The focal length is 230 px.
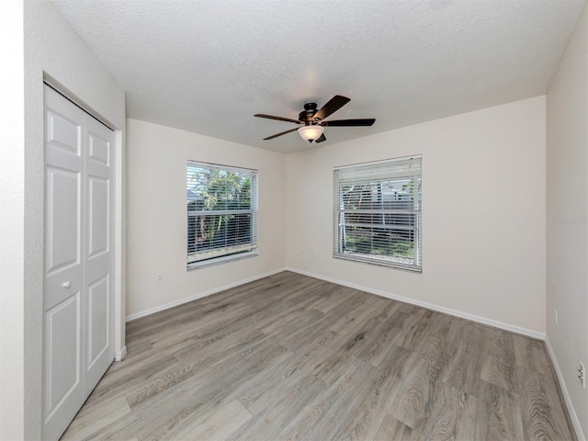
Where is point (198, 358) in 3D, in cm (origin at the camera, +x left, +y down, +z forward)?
(88, 128, 214)

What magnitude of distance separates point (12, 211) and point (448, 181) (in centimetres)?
382

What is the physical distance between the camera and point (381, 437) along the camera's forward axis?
1410mm

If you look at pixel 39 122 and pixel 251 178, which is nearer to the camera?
pixel 39 122

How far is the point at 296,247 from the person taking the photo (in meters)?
4.89

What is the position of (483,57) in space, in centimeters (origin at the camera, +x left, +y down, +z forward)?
(-143, -123, 176)

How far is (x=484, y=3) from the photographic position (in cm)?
130

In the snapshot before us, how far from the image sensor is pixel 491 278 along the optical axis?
2715mm

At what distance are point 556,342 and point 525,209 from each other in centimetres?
128

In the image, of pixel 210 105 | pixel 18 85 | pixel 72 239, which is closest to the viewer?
pixel 18 85

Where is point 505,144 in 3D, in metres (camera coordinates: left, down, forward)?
(-2.36, -0.84, 2.59)

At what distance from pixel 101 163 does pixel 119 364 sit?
174 centimetres

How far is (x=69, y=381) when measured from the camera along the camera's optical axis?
1467 millimetres

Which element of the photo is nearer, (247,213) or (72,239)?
(72,239)

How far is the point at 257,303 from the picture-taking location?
336cm

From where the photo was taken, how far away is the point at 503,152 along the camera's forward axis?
102 inches

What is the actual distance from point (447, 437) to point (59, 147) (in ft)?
9.48

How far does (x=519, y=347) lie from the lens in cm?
230

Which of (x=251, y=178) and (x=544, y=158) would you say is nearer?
(x=544, y=158)

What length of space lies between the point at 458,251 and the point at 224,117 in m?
3.39

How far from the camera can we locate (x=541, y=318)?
2459 mm

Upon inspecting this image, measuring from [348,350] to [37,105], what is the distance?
280 centimetres

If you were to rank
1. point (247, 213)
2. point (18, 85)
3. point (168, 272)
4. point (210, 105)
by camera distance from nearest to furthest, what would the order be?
point (18, 85), point (210, 105), point (168, 272), point (247, 213)
